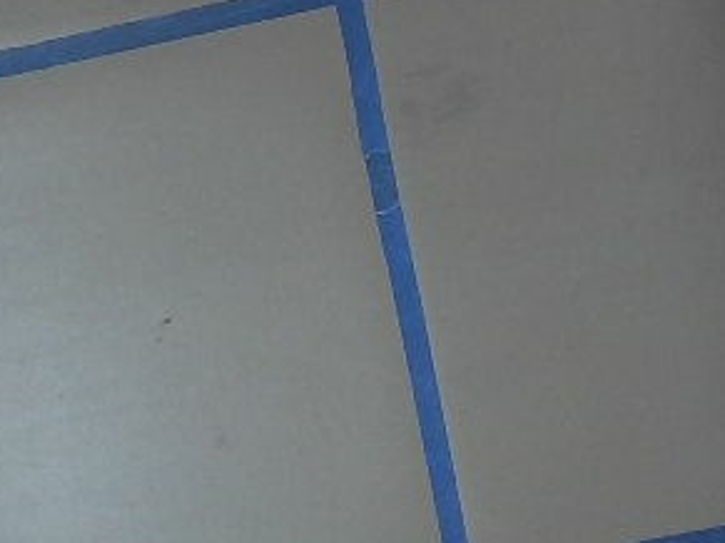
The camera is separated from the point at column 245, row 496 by 46.0 cm.
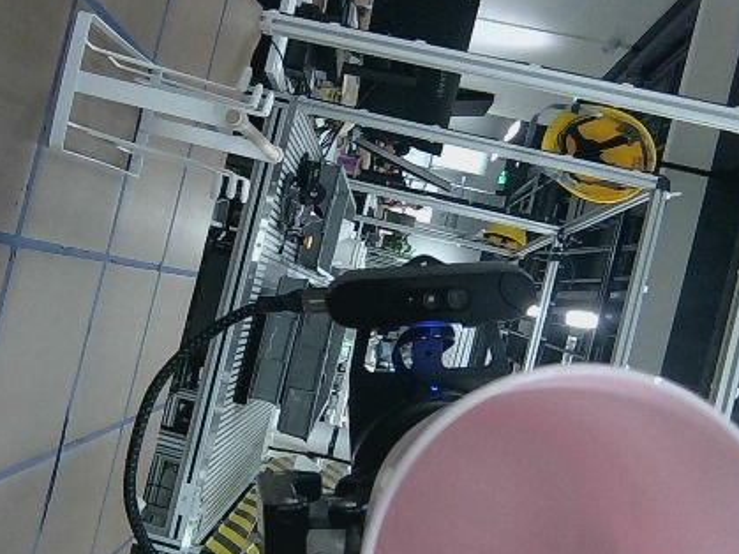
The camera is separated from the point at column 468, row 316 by 33.9 cm.
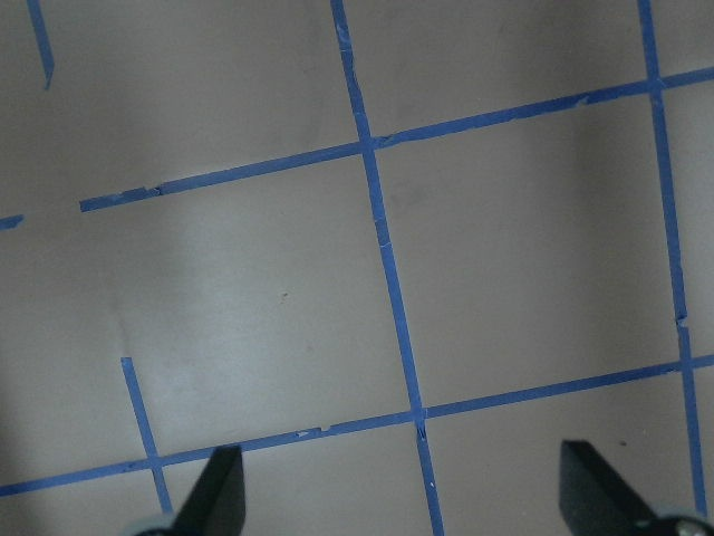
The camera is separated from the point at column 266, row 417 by 46.7 cm.
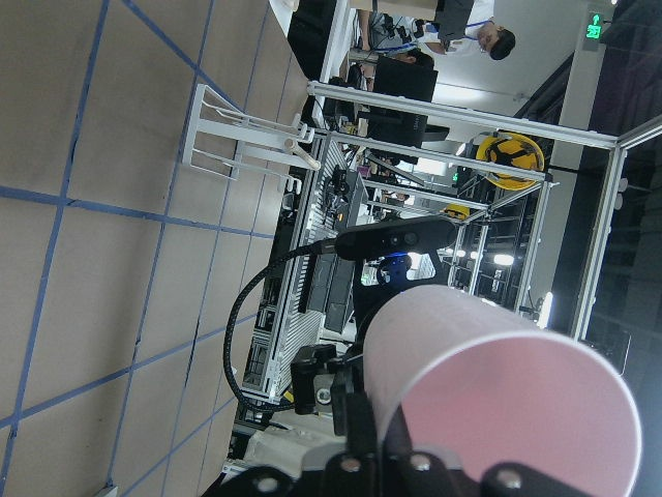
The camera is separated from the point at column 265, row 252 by 138.7 cm.
